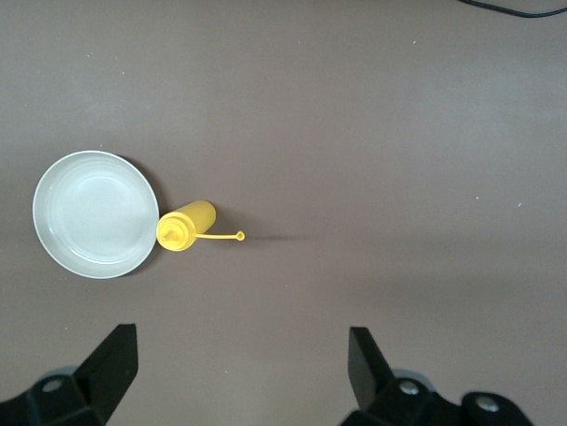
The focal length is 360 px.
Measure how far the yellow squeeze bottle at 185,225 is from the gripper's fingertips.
~28.0 cm

